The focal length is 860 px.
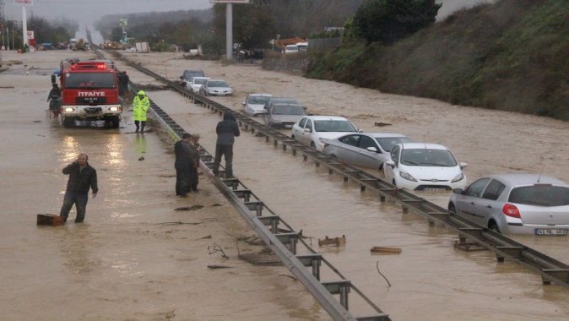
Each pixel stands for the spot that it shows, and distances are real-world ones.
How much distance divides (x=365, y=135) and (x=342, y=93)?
126ft

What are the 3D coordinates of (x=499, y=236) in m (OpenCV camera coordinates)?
(3.51, 1.25, 14.15)

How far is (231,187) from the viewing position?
1897 cm

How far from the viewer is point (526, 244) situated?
14625 mm

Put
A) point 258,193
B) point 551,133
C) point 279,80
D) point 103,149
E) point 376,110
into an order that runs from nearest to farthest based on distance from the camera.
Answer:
point 258,193
point 103,149
point 551,133
point 376,110
point 279,80

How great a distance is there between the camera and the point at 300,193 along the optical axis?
828 inches

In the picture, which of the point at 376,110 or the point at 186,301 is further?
the point at 376,110

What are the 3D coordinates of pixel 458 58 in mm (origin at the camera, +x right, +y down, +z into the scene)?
(11702, -6829, 58062)

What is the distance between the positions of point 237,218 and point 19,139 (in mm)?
18333

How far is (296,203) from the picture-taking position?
774 inches

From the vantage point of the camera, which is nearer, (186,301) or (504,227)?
(186,301)

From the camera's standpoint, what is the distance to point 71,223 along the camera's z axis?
16688 millimetres

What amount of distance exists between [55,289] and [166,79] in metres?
61.3

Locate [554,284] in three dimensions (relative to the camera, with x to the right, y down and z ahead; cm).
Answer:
(374, 172, 1201)

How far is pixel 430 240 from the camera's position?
15445 mm

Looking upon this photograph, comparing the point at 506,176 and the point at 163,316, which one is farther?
the point at 506,176

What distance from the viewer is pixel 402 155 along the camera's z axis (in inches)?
842

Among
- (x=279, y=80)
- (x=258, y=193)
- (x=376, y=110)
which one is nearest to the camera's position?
(x=258, y=193)

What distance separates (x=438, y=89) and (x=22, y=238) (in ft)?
145

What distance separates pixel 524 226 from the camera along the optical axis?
14711 millimetres

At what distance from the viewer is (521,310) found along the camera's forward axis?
11.0m

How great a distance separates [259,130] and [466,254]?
2090 centimetres

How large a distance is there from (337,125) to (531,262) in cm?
1674
